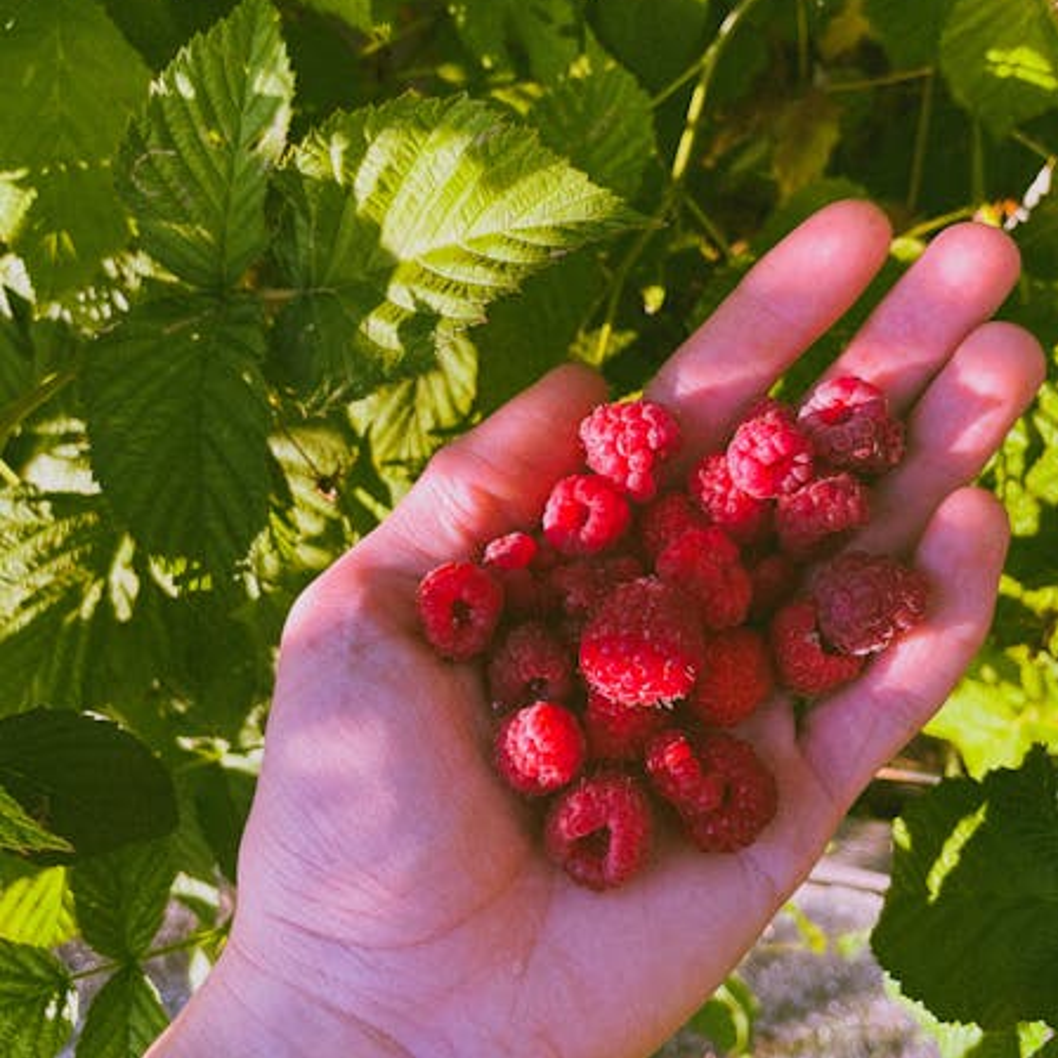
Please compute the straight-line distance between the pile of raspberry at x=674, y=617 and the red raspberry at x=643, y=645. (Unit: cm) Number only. 0.7
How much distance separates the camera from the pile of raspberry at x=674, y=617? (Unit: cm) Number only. 34.6
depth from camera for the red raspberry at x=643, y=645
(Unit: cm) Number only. 34.3
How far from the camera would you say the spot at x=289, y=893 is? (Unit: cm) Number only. 34.1
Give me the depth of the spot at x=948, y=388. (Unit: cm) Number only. 37.2
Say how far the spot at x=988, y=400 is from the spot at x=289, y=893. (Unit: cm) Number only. 14.3
